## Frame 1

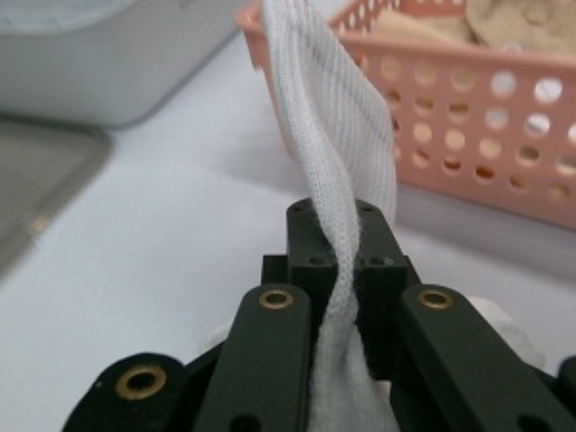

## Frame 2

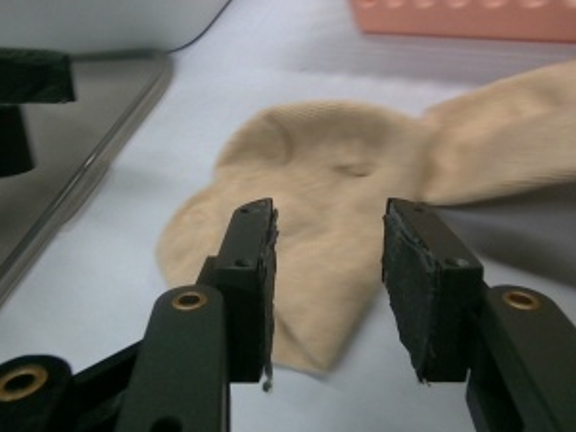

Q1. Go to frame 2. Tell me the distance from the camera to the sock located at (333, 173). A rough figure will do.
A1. About 6 inches from the camera.

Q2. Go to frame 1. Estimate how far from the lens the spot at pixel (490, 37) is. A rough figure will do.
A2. About 10 inches.

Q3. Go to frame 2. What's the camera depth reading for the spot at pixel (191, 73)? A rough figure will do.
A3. About 11 inches.

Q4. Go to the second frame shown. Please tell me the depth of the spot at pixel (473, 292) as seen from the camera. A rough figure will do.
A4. It's roughly 3 inches from the lens.

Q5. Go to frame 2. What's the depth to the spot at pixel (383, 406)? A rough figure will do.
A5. 5 inches or so.

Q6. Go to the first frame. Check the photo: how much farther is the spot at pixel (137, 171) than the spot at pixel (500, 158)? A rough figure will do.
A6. by 4 inches

